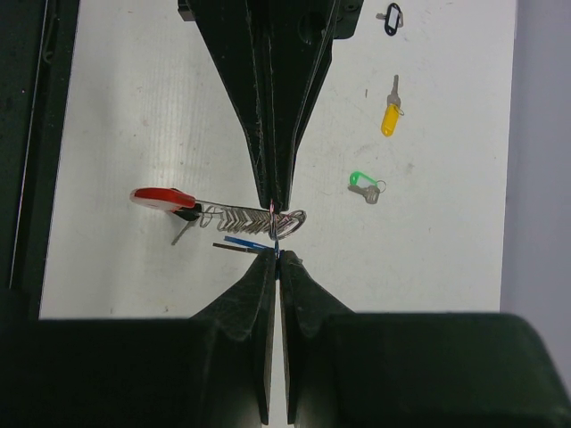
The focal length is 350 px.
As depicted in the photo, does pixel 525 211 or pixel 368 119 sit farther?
pixel 525 211

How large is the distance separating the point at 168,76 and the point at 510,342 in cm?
38.3

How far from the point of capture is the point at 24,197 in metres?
0.297

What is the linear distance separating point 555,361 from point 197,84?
676 millimetres

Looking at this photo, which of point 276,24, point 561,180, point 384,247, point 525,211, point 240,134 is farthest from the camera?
point 525,211

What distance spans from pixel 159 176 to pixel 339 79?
0.873 ft

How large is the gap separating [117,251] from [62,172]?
8.5 centimetres

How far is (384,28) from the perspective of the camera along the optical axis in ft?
1.647

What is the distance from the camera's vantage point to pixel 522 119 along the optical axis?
65.2 centimetres

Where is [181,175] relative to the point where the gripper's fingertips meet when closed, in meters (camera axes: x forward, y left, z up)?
(0.211, 0.102, 0.057)

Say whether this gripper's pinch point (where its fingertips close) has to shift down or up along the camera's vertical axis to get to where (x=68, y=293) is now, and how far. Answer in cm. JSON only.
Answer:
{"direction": "down", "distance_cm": 5.4}

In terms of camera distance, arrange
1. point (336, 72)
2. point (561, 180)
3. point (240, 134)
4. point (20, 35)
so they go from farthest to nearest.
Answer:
point (561, 180), point (336, 72), point (240, 134), point (20, 35)

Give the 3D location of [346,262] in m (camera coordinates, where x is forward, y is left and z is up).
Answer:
(0.464, -0.083, -0.066)

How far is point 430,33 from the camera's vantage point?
549mm

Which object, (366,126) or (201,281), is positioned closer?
(201,281)

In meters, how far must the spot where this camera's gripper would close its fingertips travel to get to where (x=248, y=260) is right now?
0.252

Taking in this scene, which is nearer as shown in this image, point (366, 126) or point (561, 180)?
point (366, 126)

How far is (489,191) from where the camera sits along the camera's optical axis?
62.0 cm

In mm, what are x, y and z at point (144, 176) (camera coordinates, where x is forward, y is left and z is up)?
(344, 136, 35)

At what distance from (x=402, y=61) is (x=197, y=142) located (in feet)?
1.120

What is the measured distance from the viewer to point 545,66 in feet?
2.060

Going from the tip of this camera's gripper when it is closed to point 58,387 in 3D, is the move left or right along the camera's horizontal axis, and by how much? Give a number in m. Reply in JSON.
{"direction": "left", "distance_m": 0.016}

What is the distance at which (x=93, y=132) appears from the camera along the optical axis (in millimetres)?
322

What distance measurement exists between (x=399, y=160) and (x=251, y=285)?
1.507 feet

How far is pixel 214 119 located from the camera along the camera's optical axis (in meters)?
0.378

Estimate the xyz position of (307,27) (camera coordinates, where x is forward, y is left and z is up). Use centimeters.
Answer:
(10.5, -0.7, 5.6)

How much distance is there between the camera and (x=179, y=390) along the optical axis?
3.1 cm
